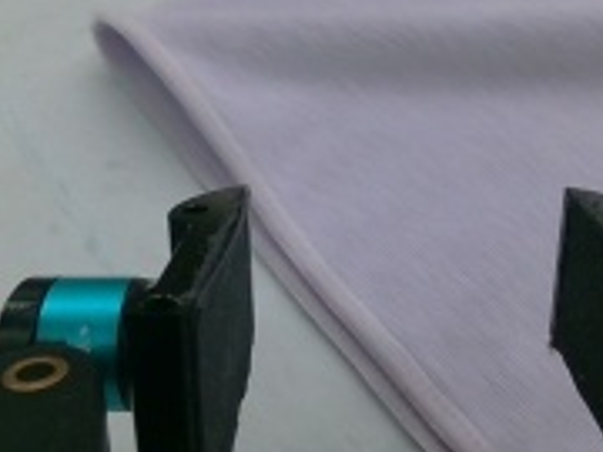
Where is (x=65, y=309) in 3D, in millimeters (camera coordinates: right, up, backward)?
(-26, -9, -83)

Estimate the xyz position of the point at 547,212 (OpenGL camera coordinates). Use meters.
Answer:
(0.067, 0.004, -0.195)

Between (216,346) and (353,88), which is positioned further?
(353,88)

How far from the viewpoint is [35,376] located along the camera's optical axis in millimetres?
70

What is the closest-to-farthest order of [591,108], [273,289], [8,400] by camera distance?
[8,400], [273,289], [591,108]

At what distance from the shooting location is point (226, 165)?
0.711 ft

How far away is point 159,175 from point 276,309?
5.9 centimetres

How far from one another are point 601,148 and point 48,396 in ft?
0.590

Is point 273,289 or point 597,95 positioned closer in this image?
point 273,289

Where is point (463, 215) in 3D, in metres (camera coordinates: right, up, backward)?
(0.045, 0.003, -0.198)

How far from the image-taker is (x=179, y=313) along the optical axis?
0.076 meters

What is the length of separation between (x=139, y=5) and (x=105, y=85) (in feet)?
0.136

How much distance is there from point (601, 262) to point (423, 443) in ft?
0.281

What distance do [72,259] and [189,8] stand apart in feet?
0.350

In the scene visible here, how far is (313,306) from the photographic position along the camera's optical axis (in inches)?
7.37

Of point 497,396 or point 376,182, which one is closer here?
point 497,396

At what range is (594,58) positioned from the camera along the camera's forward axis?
226mm

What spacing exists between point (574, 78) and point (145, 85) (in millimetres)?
137

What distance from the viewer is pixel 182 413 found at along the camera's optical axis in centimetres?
7.7

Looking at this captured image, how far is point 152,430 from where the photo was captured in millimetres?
78

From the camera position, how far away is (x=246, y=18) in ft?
0.834

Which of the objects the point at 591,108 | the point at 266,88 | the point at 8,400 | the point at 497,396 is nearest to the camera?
the point at 8,400

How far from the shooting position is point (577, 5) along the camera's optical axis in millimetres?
241
